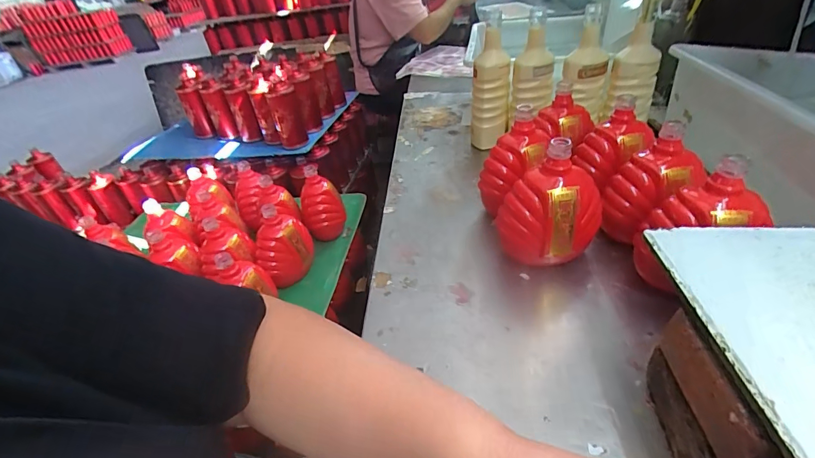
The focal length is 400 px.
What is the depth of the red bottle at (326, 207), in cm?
92.1
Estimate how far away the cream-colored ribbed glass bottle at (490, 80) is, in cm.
82.6
